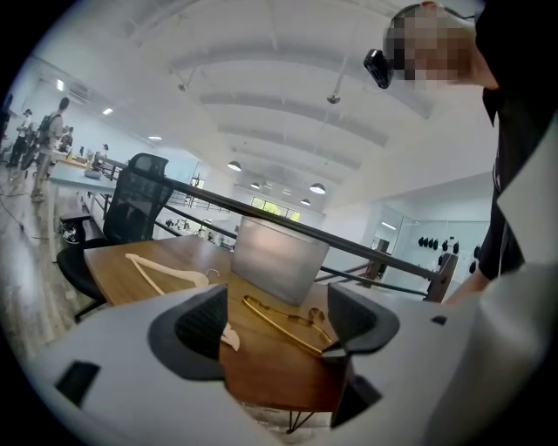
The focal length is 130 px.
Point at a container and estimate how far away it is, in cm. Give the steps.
Pixel: (275, 260)
Endpoints: (235, 244), (315, 276)
Apparent span = sqrt((315 - 235)**2 + (276 - 244)**2) = 86 px
Actual span ~ 31.7 cm
Depth = focal length * actual span / apparent span = 130 * 31.7 / 86 = 47.9 cm
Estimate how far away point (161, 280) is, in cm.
28.7
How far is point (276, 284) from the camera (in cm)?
43.7
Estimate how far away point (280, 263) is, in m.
0.43
